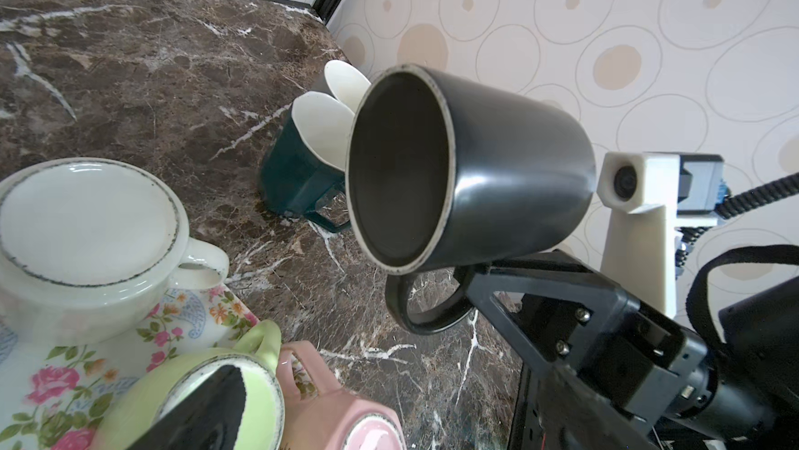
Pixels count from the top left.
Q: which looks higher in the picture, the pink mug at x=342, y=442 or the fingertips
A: In the picture, the fingertips appear higher than the pink mug at x=342, y=442.
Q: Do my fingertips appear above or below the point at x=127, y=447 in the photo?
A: In the photo, the fingertips are above the point at x=127, y=447.
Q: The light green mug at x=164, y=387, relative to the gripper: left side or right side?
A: I'd say left.
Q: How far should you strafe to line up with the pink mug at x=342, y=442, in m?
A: Probably 0.026 meters left.
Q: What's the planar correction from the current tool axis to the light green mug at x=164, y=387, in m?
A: Shift 0.101 meters left and 0.039 meters down.
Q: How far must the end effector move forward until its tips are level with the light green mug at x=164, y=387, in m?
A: 0.024 meters forward.
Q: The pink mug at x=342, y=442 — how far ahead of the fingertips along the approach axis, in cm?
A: Estimated 3.0 centimeters.
